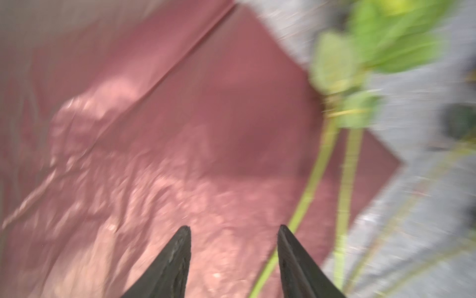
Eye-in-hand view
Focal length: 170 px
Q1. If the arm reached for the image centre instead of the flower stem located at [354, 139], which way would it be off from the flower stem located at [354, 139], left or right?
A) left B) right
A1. A

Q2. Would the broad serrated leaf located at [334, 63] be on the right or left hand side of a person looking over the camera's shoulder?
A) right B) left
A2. A

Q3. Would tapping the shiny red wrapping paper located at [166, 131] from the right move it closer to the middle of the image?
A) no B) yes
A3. A

